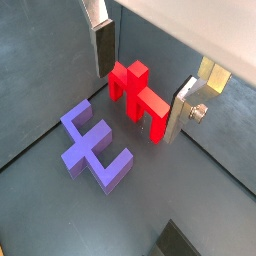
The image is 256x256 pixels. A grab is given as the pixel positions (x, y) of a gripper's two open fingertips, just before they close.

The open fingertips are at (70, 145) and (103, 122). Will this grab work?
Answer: Yes

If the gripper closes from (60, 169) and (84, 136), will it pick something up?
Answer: Yes

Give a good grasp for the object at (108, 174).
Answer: [[92, 126], [109, 156]]

